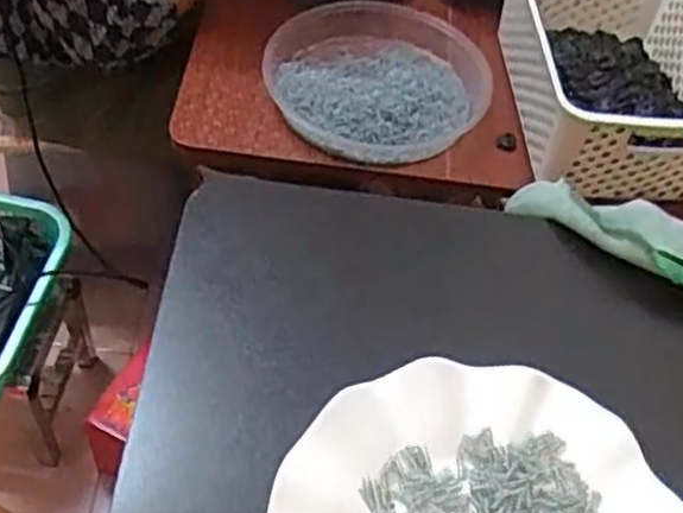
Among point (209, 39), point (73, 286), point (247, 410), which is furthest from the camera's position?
point (73, 286)

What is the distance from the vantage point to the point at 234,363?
1.405ft

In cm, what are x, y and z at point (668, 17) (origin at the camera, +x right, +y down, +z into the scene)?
(36.8, -26.5, 99.8)

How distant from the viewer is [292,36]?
96.3cm

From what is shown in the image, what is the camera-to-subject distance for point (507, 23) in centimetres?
95.2

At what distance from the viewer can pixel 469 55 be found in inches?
38.69

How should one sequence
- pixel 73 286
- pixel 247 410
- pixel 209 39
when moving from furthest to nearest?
pixel 73 286
pixel 209 39
pixel 247 410

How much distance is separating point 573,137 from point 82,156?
72.8cm

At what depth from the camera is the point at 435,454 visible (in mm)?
384

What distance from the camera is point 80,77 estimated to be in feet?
3.510

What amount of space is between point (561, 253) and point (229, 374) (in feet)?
0.729

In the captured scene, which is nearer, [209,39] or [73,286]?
[209,39]

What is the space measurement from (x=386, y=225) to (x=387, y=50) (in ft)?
1.711

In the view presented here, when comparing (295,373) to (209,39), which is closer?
(295,373)

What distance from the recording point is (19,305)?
99.6 centimetres

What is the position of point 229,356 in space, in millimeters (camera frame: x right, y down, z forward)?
(-60, 54, 431)

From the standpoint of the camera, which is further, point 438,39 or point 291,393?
point 438,39

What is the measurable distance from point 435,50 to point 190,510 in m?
0.740

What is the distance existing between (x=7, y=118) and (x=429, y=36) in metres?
0.612

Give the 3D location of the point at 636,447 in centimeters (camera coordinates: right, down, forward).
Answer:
(13.6, 8.9, 38.0)

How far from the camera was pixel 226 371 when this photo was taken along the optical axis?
1.392 ft

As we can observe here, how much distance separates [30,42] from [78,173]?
25.1cm

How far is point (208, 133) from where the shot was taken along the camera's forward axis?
87.1cm
